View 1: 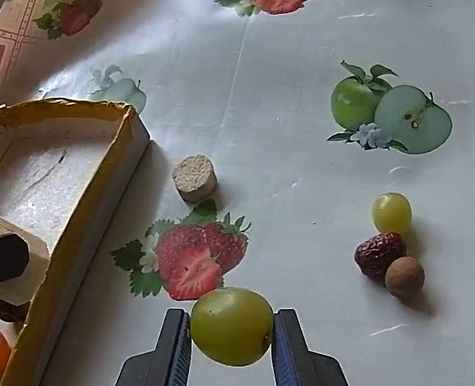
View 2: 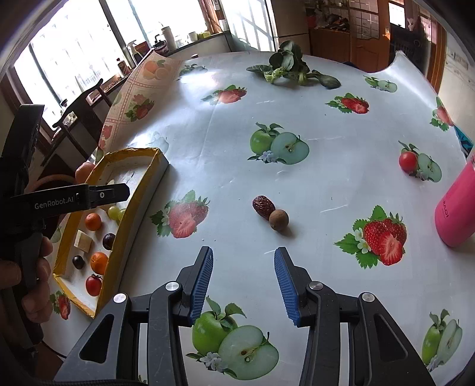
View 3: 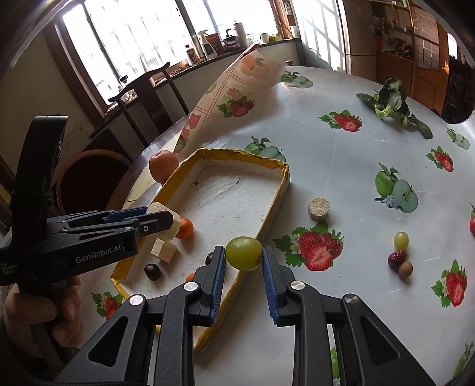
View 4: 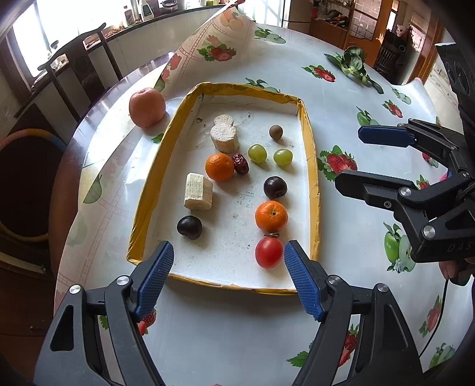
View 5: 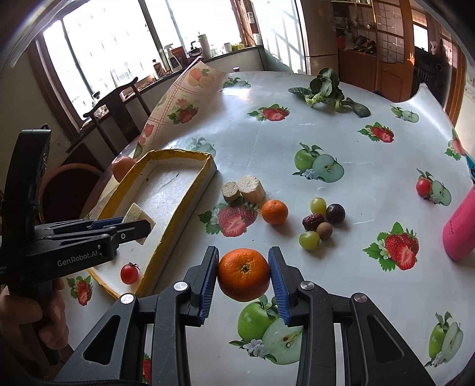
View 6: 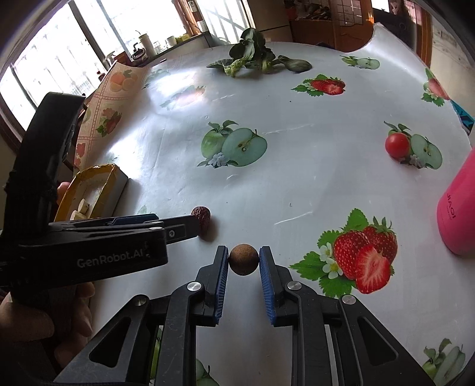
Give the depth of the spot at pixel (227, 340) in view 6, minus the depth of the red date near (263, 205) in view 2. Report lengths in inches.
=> -3.3 inches
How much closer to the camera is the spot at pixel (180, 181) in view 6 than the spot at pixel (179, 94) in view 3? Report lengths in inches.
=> 31.4 inches
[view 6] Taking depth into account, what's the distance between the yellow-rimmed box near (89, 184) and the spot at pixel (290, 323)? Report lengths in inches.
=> 18.0 inches
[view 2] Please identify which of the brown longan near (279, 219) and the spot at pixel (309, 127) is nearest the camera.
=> the brown longan near (279, 219)
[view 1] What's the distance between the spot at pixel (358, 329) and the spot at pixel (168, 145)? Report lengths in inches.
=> 8.0 inches
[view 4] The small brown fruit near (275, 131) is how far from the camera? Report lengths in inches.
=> 10.1 inches
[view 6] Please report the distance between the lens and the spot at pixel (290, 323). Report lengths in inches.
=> 2.6 inches
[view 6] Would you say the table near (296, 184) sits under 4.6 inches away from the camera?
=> nope
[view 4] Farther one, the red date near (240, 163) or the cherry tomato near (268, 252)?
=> the red date
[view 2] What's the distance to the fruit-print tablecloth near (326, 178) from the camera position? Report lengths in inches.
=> 8.6 inches
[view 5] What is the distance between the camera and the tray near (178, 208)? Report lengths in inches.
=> 10.1 inches
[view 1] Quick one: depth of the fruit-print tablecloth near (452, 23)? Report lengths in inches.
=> 12.3 inches
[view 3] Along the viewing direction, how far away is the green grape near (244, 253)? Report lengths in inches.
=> 4.4 inches
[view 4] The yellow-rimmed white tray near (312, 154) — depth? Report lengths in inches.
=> 8.4 inches
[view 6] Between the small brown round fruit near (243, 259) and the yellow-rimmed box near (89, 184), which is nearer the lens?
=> the small brown round fruit
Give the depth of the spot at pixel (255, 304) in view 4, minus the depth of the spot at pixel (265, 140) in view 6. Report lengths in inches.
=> -1.9 inches
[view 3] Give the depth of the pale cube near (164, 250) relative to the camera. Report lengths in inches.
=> 9.8 inches
